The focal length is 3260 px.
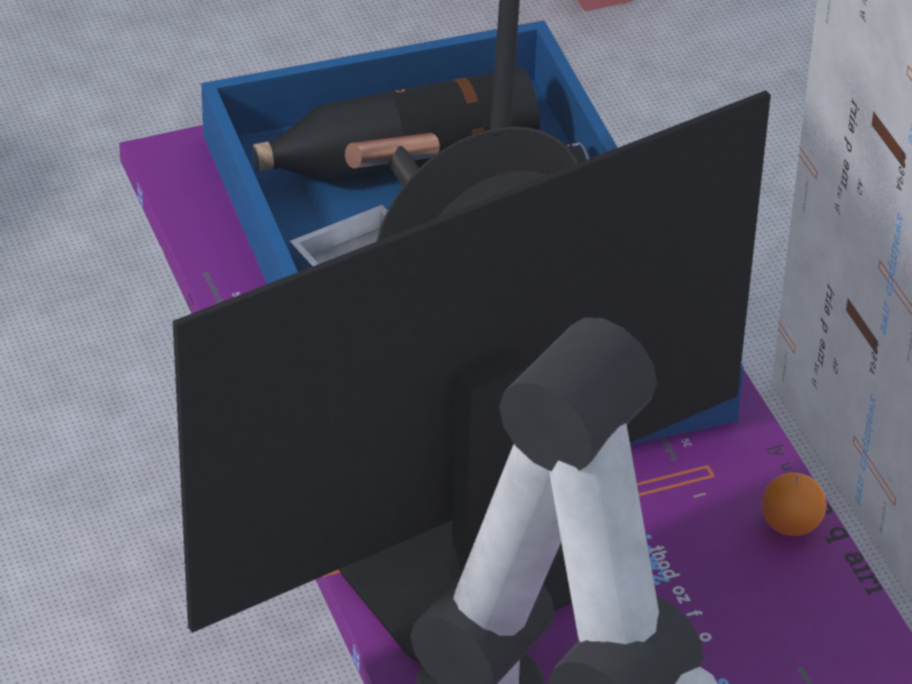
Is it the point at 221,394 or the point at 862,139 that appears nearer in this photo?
the point at 221,394

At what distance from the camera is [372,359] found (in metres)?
2.87

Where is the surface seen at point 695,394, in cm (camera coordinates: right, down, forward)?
(23.3, 5.1, 316.6)

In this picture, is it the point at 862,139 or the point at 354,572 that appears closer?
the point at 354,572

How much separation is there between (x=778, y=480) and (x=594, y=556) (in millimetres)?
545

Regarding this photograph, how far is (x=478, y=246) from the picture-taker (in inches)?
112.42

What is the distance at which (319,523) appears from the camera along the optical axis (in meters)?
2.97

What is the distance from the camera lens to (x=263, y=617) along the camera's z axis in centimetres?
397.0

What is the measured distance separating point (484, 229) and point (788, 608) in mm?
534

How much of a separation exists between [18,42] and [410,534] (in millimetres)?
1955

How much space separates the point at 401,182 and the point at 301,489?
1.995ft

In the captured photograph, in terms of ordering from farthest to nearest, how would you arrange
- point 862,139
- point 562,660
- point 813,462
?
1. point 813,462
2. point 862,139
3. point 562,660

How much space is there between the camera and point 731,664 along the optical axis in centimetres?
306.6

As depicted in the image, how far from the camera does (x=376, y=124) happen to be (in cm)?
351.9

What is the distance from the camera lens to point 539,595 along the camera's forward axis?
115.52 inches

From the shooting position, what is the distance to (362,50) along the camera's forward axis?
480.6 centimetres

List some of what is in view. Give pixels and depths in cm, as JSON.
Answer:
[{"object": "bottle", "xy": [391, 119], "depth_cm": 352.4}]

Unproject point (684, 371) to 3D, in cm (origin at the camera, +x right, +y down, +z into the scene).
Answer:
(22.0, 2.9, 313.4)
